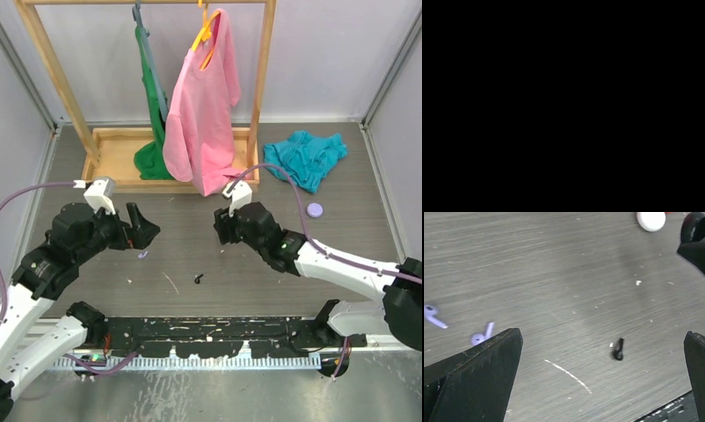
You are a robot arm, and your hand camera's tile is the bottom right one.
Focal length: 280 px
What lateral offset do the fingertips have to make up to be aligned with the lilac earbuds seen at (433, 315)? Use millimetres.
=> Left 190 millimetres
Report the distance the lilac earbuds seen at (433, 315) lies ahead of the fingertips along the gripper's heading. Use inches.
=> 4.0 inches
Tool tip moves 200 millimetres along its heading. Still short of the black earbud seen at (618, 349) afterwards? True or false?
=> False
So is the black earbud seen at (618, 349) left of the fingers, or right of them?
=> Right
